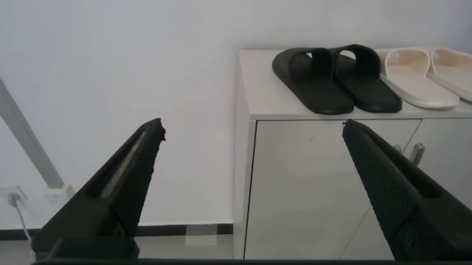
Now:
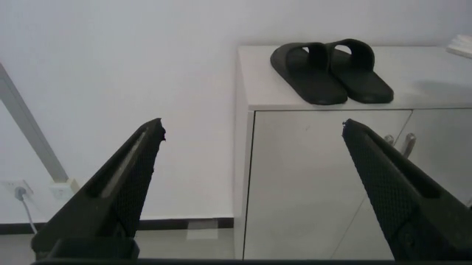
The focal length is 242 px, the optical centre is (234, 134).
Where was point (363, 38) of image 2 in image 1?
[369, 42]
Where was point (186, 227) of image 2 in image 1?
[184, 233]
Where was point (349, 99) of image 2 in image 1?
[355, 108]
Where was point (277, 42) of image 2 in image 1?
[280, 46]
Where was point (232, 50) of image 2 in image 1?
[233, 54]
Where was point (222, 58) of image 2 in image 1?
[222, 62]
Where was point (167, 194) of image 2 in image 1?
[165, 200]
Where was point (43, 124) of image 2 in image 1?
[37, 129]
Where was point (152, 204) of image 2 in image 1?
[149, 209]
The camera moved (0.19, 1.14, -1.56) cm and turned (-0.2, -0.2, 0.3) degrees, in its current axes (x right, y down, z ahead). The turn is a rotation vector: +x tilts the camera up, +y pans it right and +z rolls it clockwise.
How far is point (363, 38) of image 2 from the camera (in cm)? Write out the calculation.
Match in image 1: (369, 42)
Lens distortion: small
With the camera's turn undone = (369, 42) rotated by (0.2, 0.2, -0.3) degrees = (370, 40)
Parallax in x = 370 - 363 = 7 px, too small to triangulate
Estimated depth ≈ 51.6 cm
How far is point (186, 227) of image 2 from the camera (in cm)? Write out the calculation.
Match in image 1: (184, 233)
Lens distortion: small
With the camera's turn undone = (184, 233) rotated by (0.2, 0.2, -0.3) degrees = (185, 232)
Parallax in y = 232 - 227 = 5 px, too small to triangulate
Estimated depth ≈ 83.3 cm
